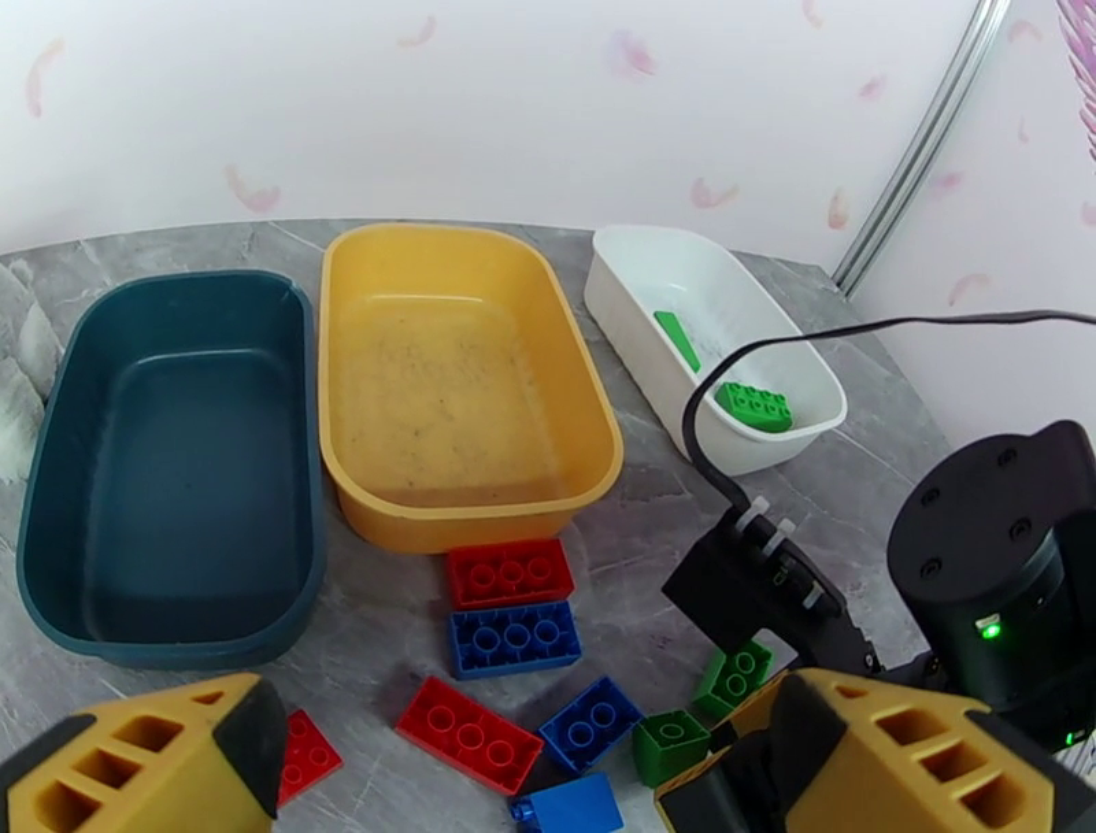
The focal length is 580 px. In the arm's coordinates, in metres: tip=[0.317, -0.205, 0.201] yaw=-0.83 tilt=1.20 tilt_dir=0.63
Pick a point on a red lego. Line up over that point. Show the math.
Red lego: pixel (462, 733)
Where the gripper would land: (427, 787)
Gap right in the picture ≈ 0.014 m
Gap up in the picture ≈ 0.028 m
Picture right, in the arm's axes = (cos(yaw), sin(yaw)) = (cos(-0.83), sin(-0.83)) = (0.675, -0.738)
Picture up, in the arm's axes = (-sin(yaw), cos(yaw)) = (0.738, 0.675)
Move = gap right × picture right + gap up × picture up = 0.014 × (0.675, -0.738) + 0.028 × (0.738, 0.675) = (0.030, 0.009) m
Target = tip + move = (0.317, -0.205) + (0.030, 0.009) = (0.347, -0.196) m
Distance to move = √(0.030² + 0.009²) = 0.031 m
Lined up to begin with (within 0.02 m)? 0.031 ≥ 0.02, so no
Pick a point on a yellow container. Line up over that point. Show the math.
Yellow container: pixel (470, 432)
Where the gripper would land: (427, 787)
Gap right in the picture ≈ 0.010 m
Gap up in the picture ≈ 0.221 m
Picture right, in the arm's axes = (cos(yaw), sin(yaw)) = (cos(-0.83), sin(-0.83)) = (0.675, -0.738)
Picture up, in the arm's axes = (-sin(yaw), cos(yaw)) = (0.738, 0.675)
Move = gap right × picture right + gap up × picture up = 0.010 × (0.675, -0.738) + 0.221 × (0.738, 0.675) = (0.170, 0.142) m
Target = tip + move = (0.317, -0.205) + (0.170, 0.142) = (0.487, -0.063) m
Distance to move = √(0.170² + 0.142²) = 0.222 m
Lined up to begin with (within 0.02 m)? 0.222 ≥ 0.02, so no
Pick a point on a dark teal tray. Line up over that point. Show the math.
Dark teal tray: pixel (173, 528)
Where the gripper would land: (427, 787)
Gap right in the picture ≈ -0.158 m
Gap up in the picture ≈ 0.116 m
Picture right, in the arm's axes = (cos(yaw), sin(yaw)) = (cos(-0.83), sin(-0.83)) = (0.675, -0.738)
Picture up, in the arm's axes = (-sin(yaw), cos(yaw)) = (0.738, 0.675)
Move = gap right × picture right + gap up × picture up = -0.158 × (0.675, -0.738) + 0.116 × (0.738, 0.675) = (-0.021, 0.195) m
Target = tip + move = (0.317, -0.205) + (-0.021, 0.195) = (0.296, -0.010) m
Distance to move = √((-0.021)² + 0.195²) = 0.196 m
Lined up to begin with (within 0.02 m)? 0.196 ≥ 0.02, so no
